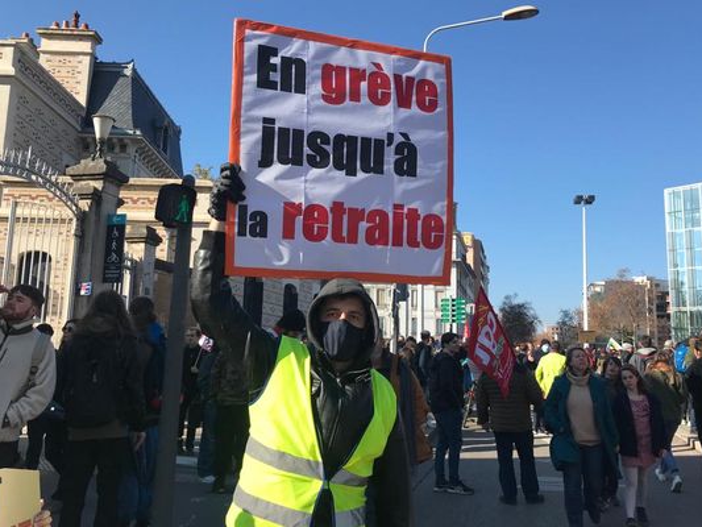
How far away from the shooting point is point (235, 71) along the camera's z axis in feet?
10.1

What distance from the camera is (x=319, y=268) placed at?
120 inches

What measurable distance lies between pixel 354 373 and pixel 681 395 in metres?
7.94

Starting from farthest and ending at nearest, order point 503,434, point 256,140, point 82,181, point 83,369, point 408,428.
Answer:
point 82,181 > point 503,434 > point 408,428 > point 83,369 > point 256,140

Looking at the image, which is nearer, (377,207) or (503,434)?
(377,207)

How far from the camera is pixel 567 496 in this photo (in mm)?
5785

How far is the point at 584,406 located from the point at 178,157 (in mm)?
33535

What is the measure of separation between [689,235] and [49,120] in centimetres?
6672

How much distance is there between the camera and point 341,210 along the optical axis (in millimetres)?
3146

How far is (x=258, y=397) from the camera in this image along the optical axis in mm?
2183

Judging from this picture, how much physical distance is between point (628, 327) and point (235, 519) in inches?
2841

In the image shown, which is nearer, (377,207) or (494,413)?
(377,207)

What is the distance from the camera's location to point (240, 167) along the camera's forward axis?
2951 millimetres

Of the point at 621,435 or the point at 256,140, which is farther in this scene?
the point at 621,435

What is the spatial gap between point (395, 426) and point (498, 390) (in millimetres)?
5287

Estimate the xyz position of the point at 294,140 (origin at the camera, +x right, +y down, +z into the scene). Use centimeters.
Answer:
(-28, -61, 310)

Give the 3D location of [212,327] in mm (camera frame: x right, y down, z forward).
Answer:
(-488, 225, 2208)

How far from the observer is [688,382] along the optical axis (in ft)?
29.3

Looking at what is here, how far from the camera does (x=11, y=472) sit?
2182 millimetres

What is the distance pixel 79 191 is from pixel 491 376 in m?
7.72

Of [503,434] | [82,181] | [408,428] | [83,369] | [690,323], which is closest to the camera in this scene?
[83,369]

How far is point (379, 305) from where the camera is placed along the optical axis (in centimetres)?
6205

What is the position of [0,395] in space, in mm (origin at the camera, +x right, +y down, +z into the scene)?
(-2116, 800, 3807)
